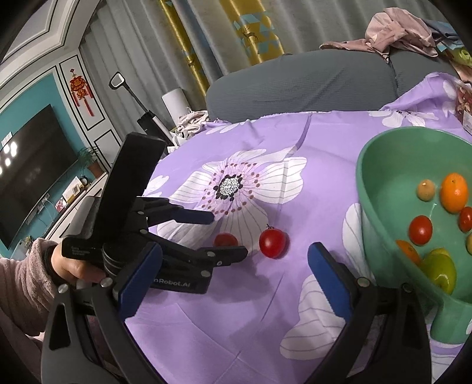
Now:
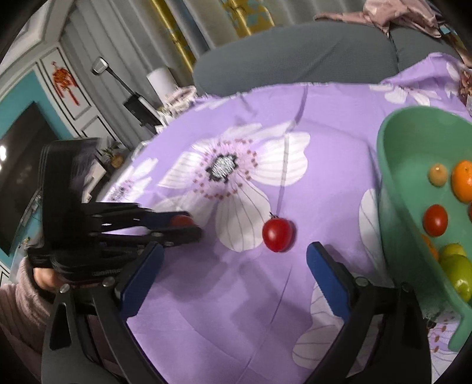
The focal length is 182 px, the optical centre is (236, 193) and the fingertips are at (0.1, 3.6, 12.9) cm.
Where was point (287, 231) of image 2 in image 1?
[282, 240]
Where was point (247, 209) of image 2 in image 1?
[248, 223]
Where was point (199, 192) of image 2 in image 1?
[207, 208]
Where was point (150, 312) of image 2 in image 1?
[152, 306]
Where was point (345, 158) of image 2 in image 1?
[335, 178]
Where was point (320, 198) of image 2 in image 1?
[311, 213]
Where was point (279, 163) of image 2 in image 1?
[278, 184]
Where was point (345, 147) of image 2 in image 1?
[336, 169]
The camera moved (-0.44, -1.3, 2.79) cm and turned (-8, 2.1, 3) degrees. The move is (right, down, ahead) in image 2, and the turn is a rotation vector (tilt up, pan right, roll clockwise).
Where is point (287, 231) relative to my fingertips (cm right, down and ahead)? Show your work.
Same point in image 1: (282, 240)
Lens distortion: too large to triangulate
Depth ≈ 14.8 cm
Right of the camera ≈ 4.3 cm
Down from the camera ≈ 3.2 cm
Offset = (right, down, depth) - fingertips = (4.3, 3.2, 14.8) - (0.1, 3.6, 12.9) = (4.2, -0.4, 1.9) cm
If I closed now, would that point be between the fingertips? no
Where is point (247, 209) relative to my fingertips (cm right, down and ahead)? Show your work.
Same point in image 1: (248, 223)
Lens distortion: small
With the camera's turn undone = (248, 223) rotated by (8, -2.1, -3) degrees = (242, 197)
Disparity in y = 197 - 209 = -12 px
Pixels from centre = 197 - 193 = 4 px
Depth = (focal length · move down - pixels from centre · move ahead) / disparity = (182 · (-1.3) - 4 · 2.79) / (-12) = (-236.6 - 11.16) / (-12) = -247.76 / (-12) = 20.6 cm
Right of the camera = (x - centre x) · depth / focal length = (247 - 236) · 20.6 / 182 = 1.2 cm
Down from the camera = (y - centre y) · depth / focal length = (209 - 193) · 20.6 / 182 = 1.8 cm
Offset = (right, down, depth) - fingertips = (1.2, 1.8, 20.6) - (0.1, 3.6, 12.9) = (1.1, -1.8, 7.7) cm
If I closed now, would that point be between the fingertips? no
